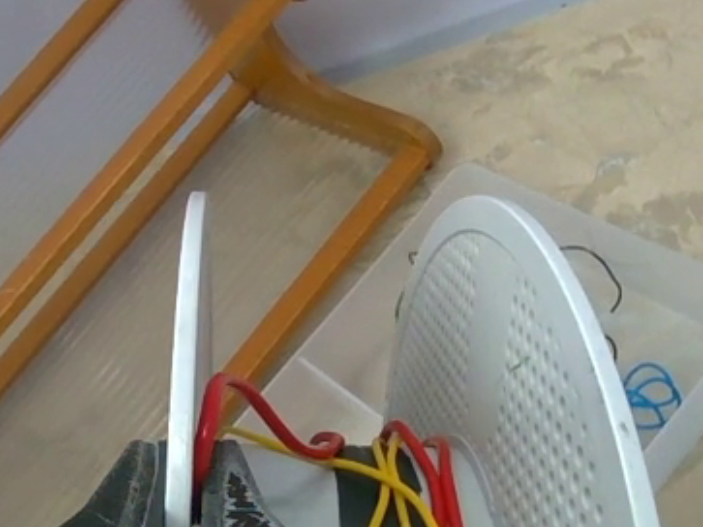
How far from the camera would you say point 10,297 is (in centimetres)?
40.1

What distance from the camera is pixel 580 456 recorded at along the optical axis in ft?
0.456

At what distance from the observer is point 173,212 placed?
2.013 ft

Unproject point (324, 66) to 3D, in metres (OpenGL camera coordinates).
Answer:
(-0.024, 0.151, -0.659)

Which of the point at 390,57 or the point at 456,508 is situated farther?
the point at 390,57

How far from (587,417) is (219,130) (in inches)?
20.74

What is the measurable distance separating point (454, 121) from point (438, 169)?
0.041 meters

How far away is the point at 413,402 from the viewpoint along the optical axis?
0.726ft

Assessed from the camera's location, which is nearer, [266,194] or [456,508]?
[456,508]

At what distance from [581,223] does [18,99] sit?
33.2 centimetres

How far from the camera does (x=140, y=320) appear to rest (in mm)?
570

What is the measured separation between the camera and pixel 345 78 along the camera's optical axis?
64.2 cm

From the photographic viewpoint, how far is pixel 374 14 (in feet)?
2.061

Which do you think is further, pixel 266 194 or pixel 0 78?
pixel 0 78

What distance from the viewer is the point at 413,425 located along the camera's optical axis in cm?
22.0

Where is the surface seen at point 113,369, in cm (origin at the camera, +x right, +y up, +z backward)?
(-16.5, -7.3, -55.5)

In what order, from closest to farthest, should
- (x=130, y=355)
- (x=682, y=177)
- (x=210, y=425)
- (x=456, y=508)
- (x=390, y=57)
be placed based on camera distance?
(x=210, y=425), (x=456, y=508), (x=682, y=177), (x=130, y=355), (x=390, y=57)

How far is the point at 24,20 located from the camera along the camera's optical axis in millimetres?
594

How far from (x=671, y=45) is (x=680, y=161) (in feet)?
0.296

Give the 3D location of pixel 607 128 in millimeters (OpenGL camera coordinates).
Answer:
(151, 80, -531)

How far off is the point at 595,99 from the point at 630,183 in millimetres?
69

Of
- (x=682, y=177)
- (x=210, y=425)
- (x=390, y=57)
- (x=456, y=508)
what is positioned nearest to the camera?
(x=210, y=425)

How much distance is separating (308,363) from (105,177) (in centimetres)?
14.6
